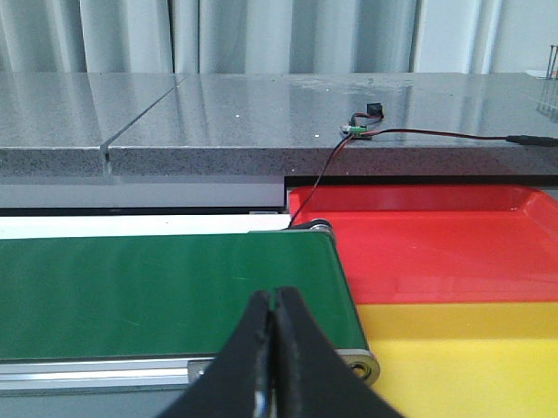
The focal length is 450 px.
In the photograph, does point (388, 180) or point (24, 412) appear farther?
point (388, 180)

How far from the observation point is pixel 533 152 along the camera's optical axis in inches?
22.07

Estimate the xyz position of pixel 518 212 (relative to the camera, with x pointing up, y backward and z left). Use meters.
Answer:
(-0.005, -0.596, -0.309)

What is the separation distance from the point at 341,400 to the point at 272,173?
50.4 centimetres

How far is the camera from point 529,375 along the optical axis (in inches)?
13.56

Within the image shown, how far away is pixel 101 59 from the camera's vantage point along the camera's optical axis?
1.18 meters

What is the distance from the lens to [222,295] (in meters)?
0.33

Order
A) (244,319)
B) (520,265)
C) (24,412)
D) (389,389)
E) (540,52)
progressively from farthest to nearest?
1. (540,52)
2. (520,265)
3. (389,389)
4. (24,412)
5. (244,319)

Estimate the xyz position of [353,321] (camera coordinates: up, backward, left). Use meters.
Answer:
(-0.074, -0.299, -0.049)

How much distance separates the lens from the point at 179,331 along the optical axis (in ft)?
0.96

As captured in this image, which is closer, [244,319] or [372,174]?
[244,319]

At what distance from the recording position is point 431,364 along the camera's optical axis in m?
0.35

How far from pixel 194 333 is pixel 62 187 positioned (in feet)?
1.24

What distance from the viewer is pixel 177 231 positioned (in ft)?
1.83

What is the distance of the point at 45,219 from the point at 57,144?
0.337 ft

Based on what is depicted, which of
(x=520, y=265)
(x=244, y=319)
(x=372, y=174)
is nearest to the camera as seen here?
(x=244, y=319)

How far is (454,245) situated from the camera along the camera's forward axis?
0.52 m

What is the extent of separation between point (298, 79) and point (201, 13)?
1.036 feet

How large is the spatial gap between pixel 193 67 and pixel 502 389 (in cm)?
105.3

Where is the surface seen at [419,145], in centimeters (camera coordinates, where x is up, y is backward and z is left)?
(7.8, -56.0, -17.3)

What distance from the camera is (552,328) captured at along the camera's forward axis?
38.2 cm

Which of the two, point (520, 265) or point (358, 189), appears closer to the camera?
point (520, 265)

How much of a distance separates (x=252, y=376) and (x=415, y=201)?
0.55m
